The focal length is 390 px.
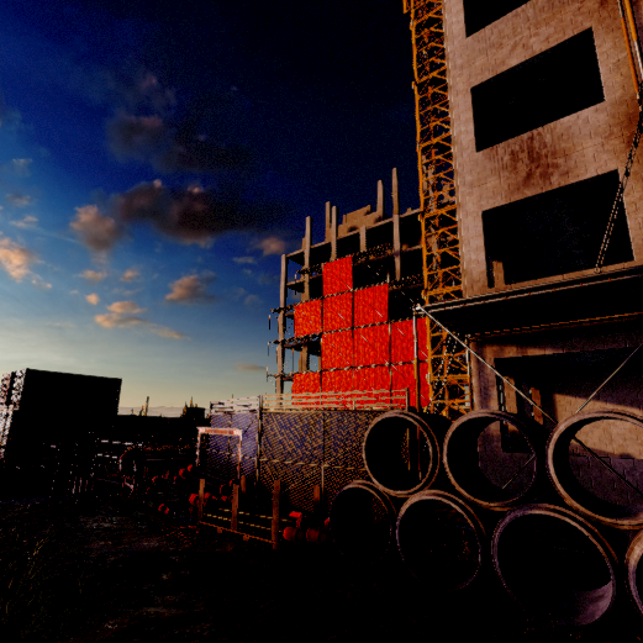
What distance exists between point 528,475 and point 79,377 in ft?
91.2

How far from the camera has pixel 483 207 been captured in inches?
429

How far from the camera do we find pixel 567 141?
998cm

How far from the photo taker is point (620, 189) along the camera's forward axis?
8.01 m

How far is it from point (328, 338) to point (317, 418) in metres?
32.7

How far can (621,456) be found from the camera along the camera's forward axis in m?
14.2

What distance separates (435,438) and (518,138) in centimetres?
896

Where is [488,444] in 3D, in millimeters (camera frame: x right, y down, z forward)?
(3934, 2976, 9468)

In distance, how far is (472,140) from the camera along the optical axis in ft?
37.9

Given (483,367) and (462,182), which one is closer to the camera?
(483,367)

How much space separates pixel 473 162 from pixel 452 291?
12.8m

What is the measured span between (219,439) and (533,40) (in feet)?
47.0

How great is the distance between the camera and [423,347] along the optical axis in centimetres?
3468

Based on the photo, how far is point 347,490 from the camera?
6.26 m

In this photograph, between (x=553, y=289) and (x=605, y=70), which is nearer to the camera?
(x=553, y=289)

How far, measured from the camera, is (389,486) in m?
5.82

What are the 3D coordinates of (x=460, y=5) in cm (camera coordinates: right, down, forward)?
(430, -979, 1284)

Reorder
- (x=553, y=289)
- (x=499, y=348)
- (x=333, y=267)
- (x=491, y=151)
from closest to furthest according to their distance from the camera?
(x=553, y=289), (x=499, y=348), (x=491, y=151), (x=333, y=267)

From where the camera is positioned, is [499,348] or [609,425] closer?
[499,348]

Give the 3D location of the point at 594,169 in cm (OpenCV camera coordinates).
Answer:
(624, -344, 947)

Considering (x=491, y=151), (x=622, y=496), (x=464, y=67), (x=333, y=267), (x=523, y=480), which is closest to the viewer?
(x=622, y=496)

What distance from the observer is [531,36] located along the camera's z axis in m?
11.2

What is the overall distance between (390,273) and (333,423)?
1531 inches
